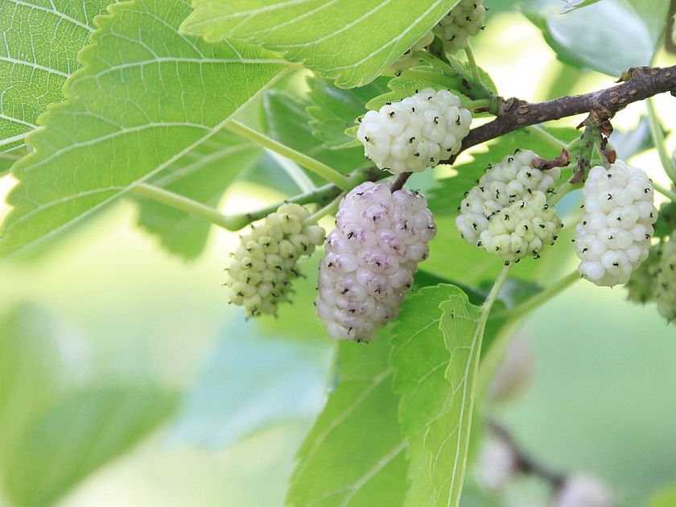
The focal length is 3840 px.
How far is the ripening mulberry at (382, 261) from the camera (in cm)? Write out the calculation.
Endpoints: (398, 189), (340, 340)
Real span ~ 2.2 cm
Span in the image = sqrt((398 - 340)**2 + (340 - 189)**2) = 162 px
Depth = focal length * real span / span in the image = 3840 * 2.2 / 162 = 52.1 cm
